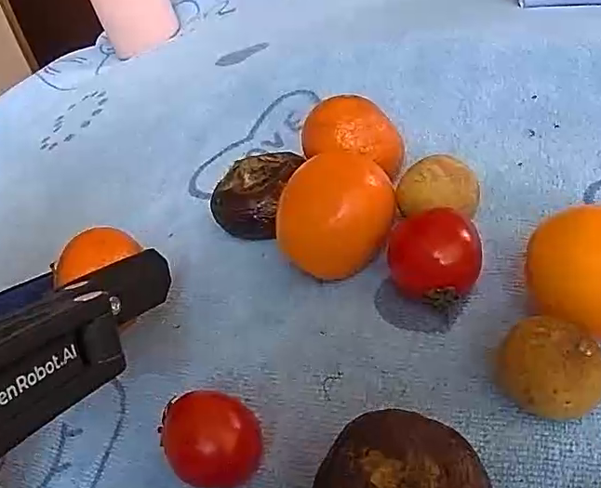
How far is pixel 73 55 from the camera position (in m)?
0.502

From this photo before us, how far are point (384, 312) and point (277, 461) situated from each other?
55 mm

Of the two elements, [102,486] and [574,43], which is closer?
[102,486]

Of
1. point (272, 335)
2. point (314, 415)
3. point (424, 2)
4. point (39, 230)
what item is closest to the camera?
point (314, 415)

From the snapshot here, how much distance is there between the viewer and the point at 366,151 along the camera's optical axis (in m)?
0.196

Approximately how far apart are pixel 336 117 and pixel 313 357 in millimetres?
86

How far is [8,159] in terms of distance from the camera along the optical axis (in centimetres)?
36.5

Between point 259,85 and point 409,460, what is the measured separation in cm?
25.0

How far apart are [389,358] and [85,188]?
8.55 inches

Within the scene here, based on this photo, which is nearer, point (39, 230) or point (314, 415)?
point (314, 415)

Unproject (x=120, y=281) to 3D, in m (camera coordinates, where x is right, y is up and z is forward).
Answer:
(-0.055, -0.009, 0.168)

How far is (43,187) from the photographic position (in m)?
0.323

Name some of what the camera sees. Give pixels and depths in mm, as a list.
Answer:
- small red tomato (212, 439): 136 mm

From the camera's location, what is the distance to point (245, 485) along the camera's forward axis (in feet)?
0.468

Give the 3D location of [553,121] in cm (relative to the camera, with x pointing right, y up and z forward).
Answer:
(9.9, 5.3, 21.4)

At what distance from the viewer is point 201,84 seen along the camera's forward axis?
0.345 meters

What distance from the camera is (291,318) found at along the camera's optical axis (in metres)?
0.182

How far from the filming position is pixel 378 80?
0.278 m
